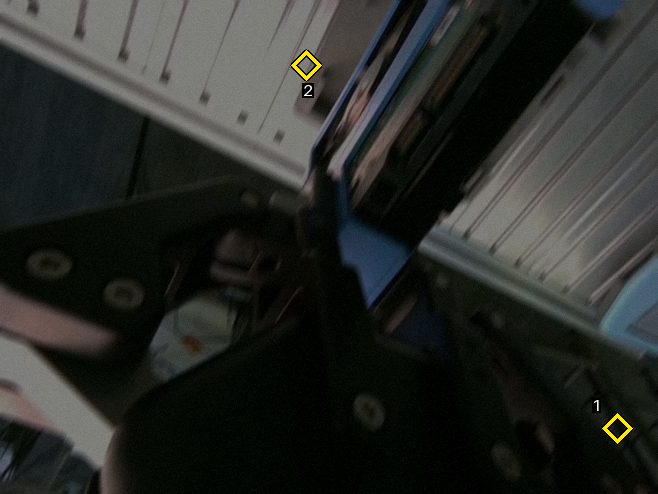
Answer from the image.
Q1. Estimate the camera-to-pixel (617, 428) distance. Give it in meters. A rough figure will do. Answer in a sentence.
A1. Pixel (617, 428) lies at roughly 1.62 meters from the camera.

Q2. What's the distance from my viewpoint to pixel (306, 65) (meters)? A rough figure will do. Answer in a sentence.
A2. From the viewpoint of this photo, pixel (306, 65) is 0.38 meters away.

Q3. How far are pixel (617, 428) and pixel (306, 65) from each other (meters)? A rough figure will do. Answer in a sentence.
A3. A straight line from pixel (617, 428) to pixel (306, 65) would be 1.94 meters long.

